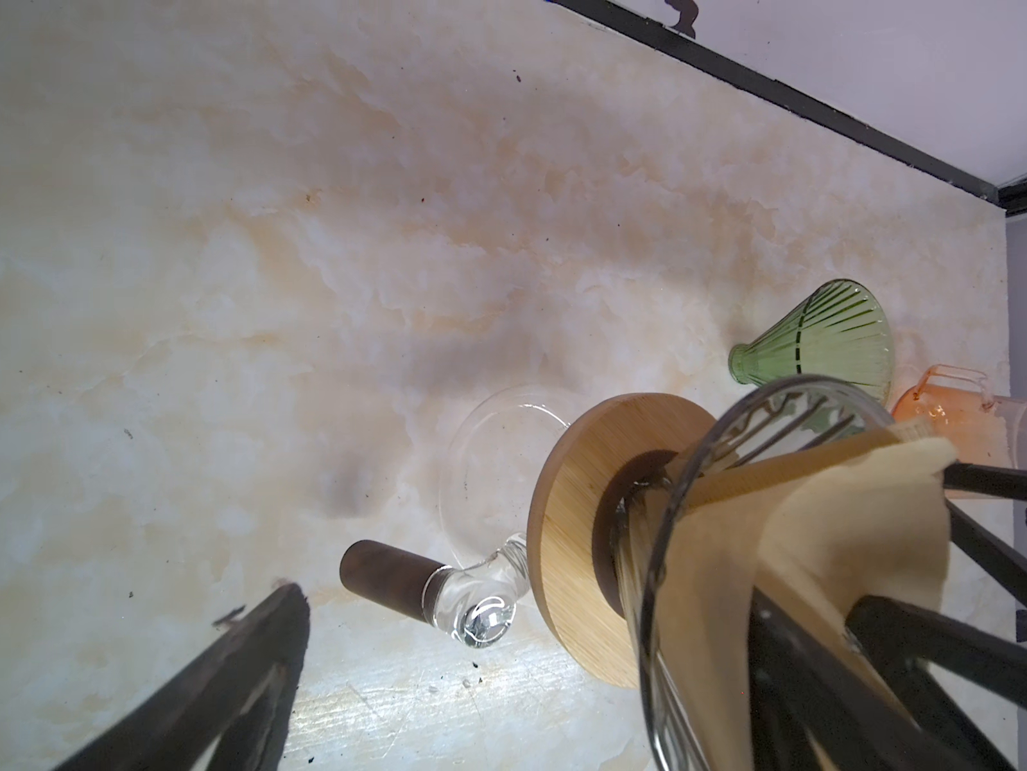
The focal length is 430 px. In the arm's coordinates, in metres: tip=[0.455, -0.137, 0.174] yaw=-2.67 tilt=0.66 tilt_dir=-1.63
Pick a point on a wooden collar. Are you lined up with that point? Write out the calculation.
Wooden collar: pixel (574, 500)
Spot straight below the gripper: (400, 489)
Error right in the picture ≈ 0.041 m
Error up in the picture ≈ 0.013 m (measured parallel to the ground, though from here the point appears below the landing spot)
Picture right, in the arm's axes = (cos(yaw), sin(yaw)) = (cos(-2.67), sin(-2.67)) = (-0.891, -0.454)
Picture up, in the arm's axes = (-sin(yaw), cos(yaw)) = (0.454, -0.891)
Move = error right × picture right + error up × picture up = 0.041 × (-0.891, -0.454) + 0.013 × (0.454, -0.891) = (-0.031, -0.030) m
Target = tip + move = (0.455, -0.137) + (-0.031, -0.030) = (0.424, -0.167) m
Distance to move = √((-0.031)² + (-0.030)²) = 0.043 m
Lined up (within 0.02 m)? 0.043 ≥ 0.02, so no
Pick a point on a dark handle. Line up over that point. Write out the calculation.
Dark handle: pixel (383, 577)
Spot straight below the gripper: (400, 489)
Error right in the picture ≈ -0.015 m
Error up in the picture ≈ -0.023 m
Picture right, in the arm's axes = (cos(yaw), sin(yaw)) = (cos(-2.67), sin(-2.67)) = (-0.891, -0.454)
Picture up, in the arm's axes = (-sin(yaw), cos(yaw)) = (0.454, -0.891)
Move = error right × picture right + error up × picture up = -0.015 × (-0.891, -0.454) + (-0.023) × (0.454, -0.891) = (0.003, 0.027) m
Target = tip + move = (0.455, -0.137) + (0.003, 0.027) = (0.458, -0.110) m
Distance to move = √(0.003² + 0.027²) = 0.027 m
Lined up already (within 0.02 m)? 0.027 ≥ 0.02, so no
